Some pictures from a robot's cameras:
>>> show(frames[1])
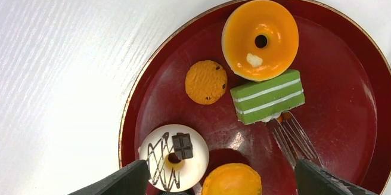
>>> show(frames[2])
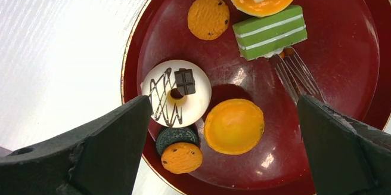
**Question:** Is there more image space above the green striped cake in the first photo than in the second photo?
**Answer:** Yes.

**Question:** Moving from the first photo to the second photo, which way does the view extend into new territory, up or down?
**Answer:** Down.

